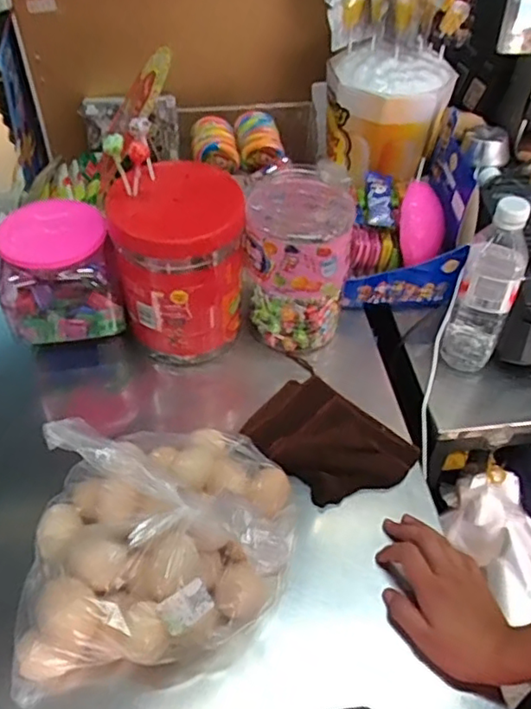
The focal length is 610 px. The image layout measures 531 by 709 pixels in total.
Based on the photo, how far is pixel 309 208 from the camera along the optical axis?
0.75m

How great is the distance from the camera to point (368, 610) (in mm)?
581

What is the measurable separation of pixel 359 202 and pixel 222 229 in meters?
0.28

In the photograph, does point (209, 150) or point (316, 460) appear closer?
point (316, 460)

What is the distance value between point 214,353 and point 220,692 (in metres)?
0.37

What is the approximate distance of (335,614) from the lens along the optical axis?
577 millimetres

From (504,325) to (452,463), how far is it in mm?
206

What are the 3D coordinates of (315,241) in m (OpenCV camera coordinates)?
(0.053, -0.121, 0.648)

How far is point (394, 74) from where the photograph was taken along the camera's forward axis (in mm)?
767

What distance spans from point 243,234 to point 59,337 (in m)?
0.25

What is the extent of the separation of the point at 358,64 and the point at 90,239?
434 mm

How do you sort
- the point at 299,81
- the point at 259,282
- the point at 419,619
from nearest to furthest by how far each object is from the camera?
the point at 419,619 < the point at 259,282 < the point at 299,81

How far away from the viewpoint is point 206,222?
663 millimetres

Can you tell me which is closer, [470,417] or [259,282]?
[259,282]

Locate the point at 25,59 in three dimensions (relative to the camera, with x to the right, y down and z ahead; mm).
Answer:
(-330, -405, 821)

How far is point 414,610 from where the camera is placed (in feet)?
1.81

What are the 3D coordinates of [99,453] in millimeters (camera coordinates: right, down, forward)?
(-145, 86, 540)

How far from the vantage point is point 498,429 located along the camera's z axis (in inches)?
28.26

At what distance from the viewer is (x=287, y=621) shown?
0.57 meters

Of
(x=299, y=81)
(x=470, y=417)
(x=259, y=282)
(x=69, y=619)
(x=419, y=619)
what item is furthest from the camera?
(x=299, y=81)

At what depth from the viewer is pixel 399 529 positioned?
0.62m

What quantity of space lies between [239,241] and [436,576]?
1.312ft

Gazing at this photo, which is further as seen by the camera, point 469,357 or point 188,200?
point 469,357
